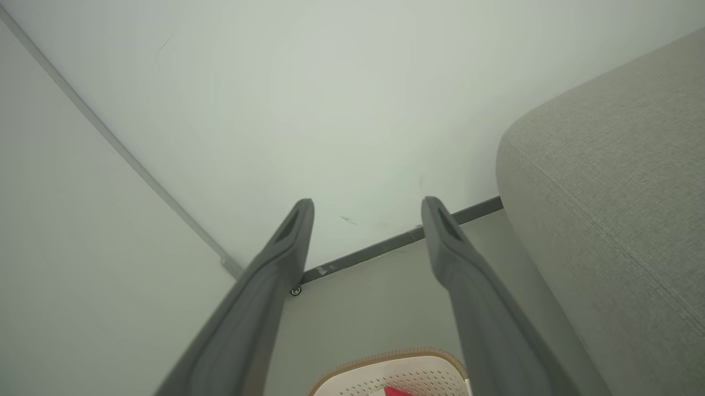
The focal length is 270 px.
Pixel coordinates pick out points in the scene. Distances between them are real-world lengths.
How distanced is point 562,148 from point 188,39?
82.2 centimetres

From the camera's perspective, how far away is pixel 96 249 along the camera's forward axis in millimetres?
681

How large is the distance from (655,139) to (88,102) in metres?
1.223

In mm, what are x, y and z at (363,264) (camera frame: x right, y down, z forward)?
(33, 165, 1000)

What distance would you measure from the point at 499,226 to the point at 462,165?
0.704 ft

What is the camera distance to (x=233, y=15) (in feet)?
2.010

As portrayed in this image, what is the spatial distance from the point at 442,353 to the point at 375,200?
51.2 cm

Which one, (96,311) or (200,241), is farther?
(200,241)

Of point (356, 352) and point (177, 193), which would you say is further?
point (177, 193)

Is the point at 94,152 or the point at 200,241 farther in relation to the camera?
the point at 200,241

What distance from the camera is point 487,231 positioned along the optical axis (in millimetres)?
810

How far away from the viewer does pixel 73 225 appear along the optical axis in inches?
25.76

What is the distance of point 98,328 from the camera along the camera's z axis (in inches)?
24.26

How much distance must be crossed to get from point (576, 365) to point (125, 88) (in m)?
1.230

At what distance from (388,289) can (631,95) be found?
2.235 feet

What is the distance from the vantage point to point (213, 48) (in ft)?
2.160

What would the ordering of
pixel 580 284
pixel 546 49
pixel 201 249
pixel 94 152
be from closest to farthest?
pixel 580 284 → pixel 546 49 → pixel 94 152 → pixel 201 249

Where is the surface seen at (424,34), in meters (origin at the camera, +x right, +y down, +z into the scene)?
(0.155, -0.410, 0.600)

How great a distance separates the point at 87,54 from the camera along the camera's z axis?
2.263 ft

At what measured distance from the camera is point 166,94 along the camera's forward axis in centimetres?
73.3

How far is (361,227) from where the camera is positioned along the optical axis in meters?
0.920

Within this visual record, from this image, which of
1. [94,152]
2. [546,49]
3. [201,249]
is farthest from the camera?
[201,249]

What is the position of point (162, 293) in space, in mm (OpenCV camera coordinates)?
(-564, 220, 786)
